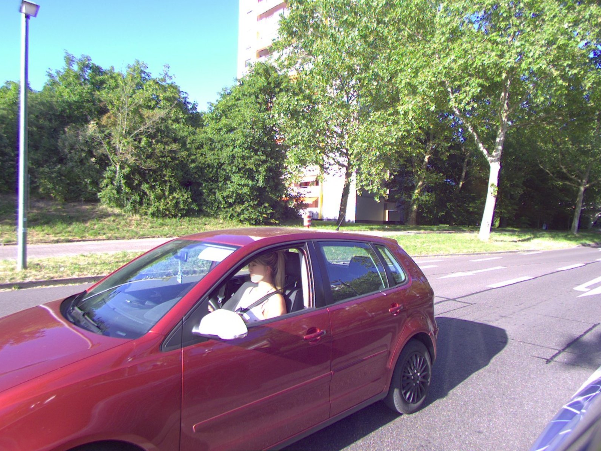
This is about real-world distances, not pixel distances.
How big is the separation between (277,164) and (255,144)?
1.93 meters

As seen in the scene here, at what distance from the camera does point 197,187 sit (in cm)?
2212

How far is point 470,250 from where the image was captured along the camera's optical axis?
1881 cm

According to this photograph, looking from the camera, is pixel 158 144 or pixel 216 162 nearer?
pixel 158 144

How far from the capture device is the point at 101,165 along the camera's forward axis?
1950cm

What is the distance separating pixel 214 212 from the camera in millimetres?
21514

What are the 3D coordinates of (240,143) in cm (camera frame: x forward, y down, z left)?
(2244, -481, 372)

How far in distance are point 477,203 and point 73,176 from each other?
38858 millimetres

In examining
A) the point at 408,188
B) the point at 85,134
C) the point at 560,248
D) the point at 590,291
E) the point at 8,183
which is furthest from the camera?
the point at 408,188

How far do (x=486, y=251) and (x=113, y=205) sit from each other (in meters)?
19.1

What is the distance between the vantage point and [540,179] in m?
48.2

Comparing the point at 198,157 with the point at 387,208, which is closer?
the point at 198,157

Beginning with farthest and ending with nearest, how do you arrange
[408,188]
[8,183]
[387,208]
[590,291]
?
[387,208]
[408,188]
[8,183]
[590,291]

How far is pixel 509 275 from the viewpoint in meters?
11.2

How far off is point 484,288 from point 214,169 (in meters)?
16.7

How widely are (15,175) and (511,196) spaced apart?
171 ft

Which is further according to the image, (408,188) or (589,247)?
(408,188)

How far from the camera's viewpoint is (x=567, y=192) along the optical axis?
5634 cm

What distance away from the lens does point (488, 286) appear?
926 cm

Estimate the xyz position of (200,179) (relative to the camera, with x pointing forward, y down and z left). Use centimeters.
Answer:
(2164, -262, 595)

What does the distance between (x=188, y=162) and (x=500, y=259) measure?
16546mm

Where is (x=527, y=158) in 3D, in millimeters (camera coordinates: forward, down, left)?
(47859, -7916, -27788)

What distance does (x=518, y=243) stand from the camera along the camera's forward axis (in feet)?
73.6
